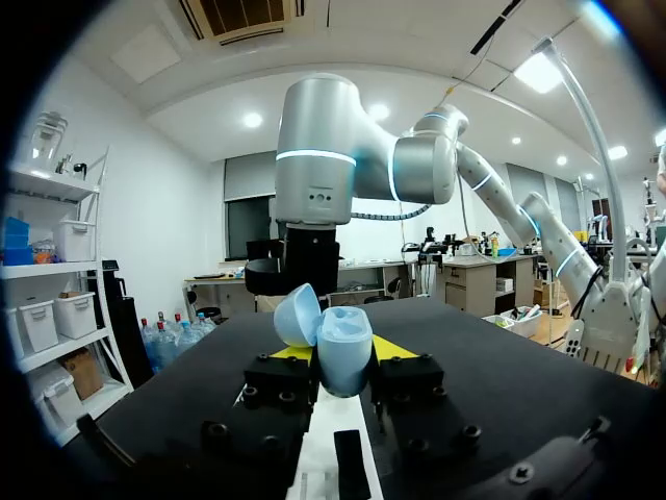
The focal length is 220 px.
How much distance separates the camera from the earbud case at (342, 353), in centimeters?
9.0 centimeters
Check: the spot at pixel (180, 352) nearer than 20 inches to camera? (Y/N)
N
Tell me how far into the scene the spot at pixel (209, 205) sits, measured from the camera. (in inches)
110.9 inches
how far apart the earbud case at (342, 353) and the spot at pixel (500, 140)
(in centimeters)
367.2 centimeters
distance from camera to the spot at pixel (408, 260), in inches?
96.5 inches
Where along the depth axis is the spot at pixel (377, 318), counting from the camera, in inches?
22.0 inches
